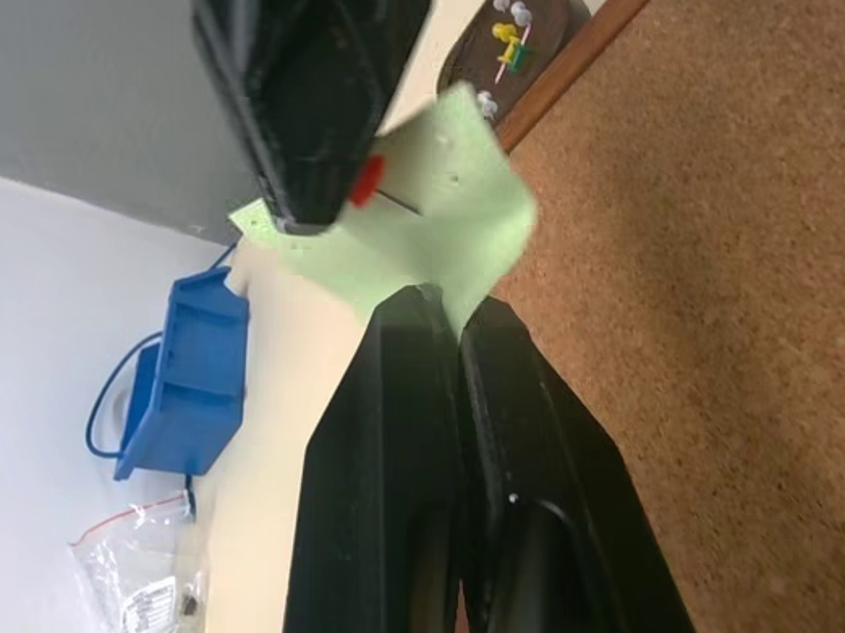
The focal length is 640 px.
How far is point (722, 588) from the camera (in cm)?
13.8
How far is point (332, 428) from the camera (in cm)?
6.7
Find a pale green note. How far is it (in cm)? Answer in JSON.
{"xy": [450, 169], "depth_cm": 8.7}
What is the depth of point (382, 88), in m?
0.071
